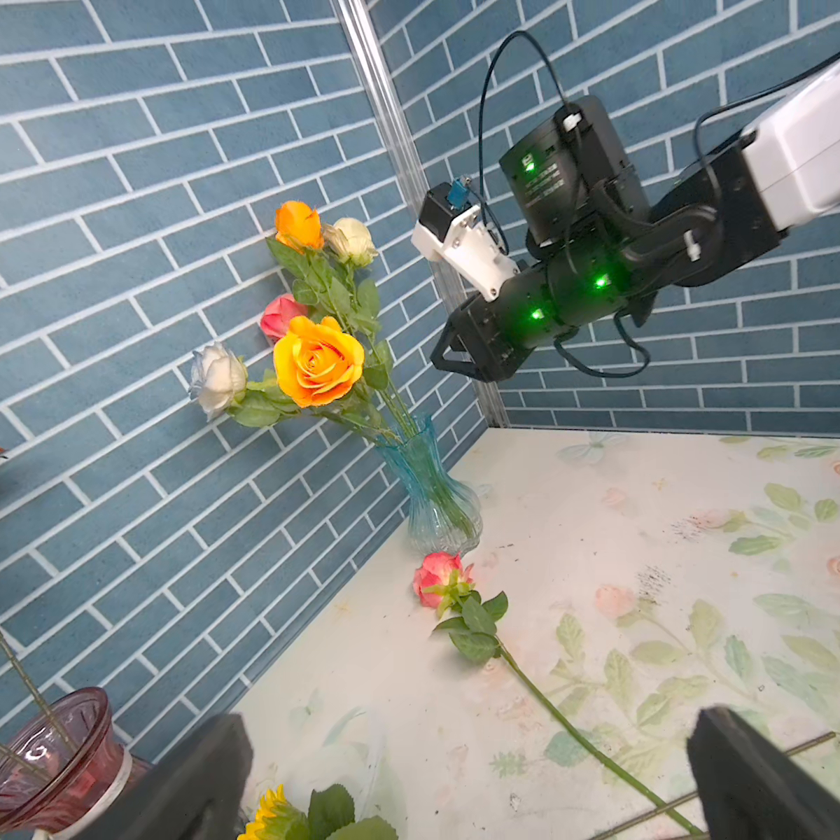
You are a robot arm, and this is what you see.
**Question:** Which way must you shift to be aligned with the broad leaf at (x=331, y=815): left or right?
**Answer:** Left, as far as I can tell.

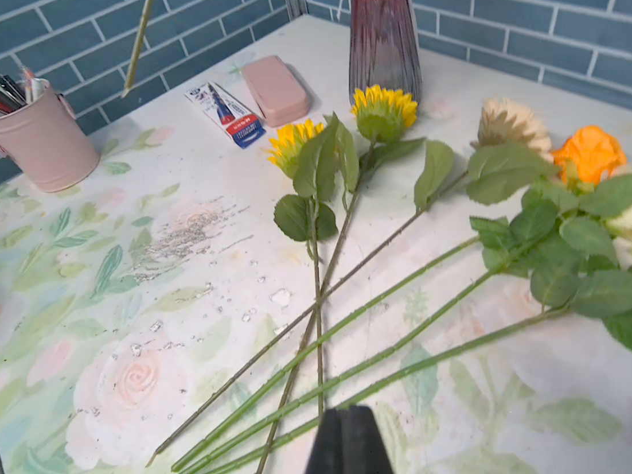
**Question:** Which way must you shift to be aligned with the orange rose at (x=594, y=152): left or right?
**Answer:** Right, as far as I can tell.

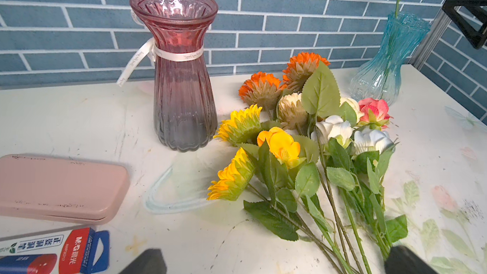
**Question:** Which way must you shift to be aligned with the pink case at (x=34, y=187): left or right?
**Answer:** Left, as far as I can tell.

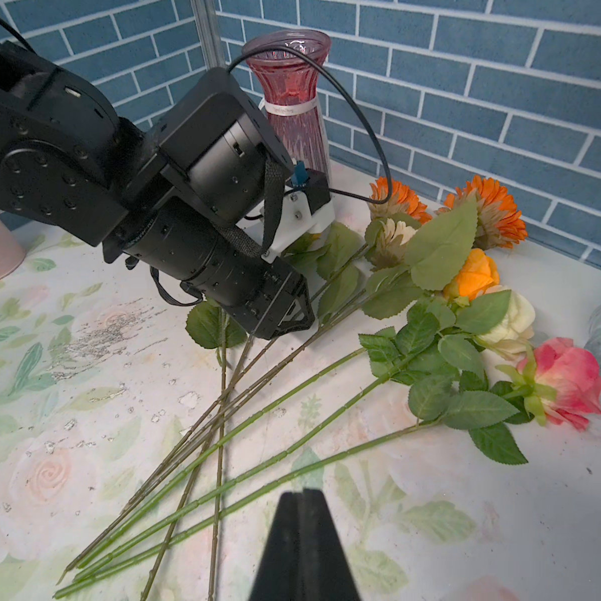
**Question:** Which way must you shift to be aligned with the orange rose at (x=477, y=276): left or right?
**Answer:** Right, as far as I can tell.

